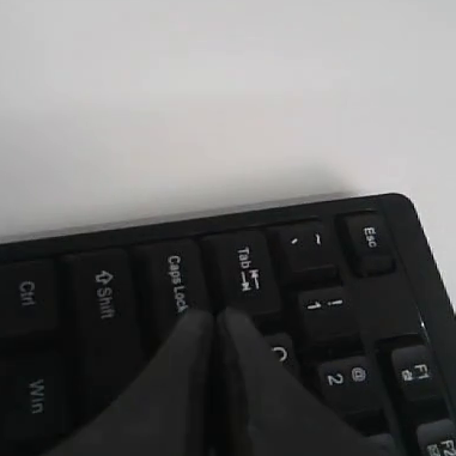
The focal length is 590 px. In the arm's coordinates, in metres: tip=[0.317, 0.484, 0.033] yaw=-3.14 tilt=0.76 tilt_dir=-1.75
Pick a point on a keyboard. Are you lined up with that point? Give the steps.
Keyboard: pixel (37, 330)
Spot straight below the gripper: (179, 402)
Offset right in the image ≈ -0.038 m
Offset up in the image ≈ 0.014 m
Image right, in the arm's axes = (cos(yaw), sin(yaw)) = (cos(-3.14), sin(-3.14)) = (-1.000, -0.002)
Image up, in the arm's axes = (-sin(yaw), cos(yaw)) = (0.002, -1.000)
Move = offset right · image right + offset up · image up = -0.038 · (-1.000, -0.002) + 0.014 · (0.002, -1.000) = (0.038, -0.014) m
Target = tip + move = (0.317, 0.484) + (0.038, -0.014) = (0.355, 0.470) m
Length of the move = √(0.038² + (-0.014)²) = 0.040 m
Lined up (within 0.02 m)? 0.040 ≥ 0.02, so no
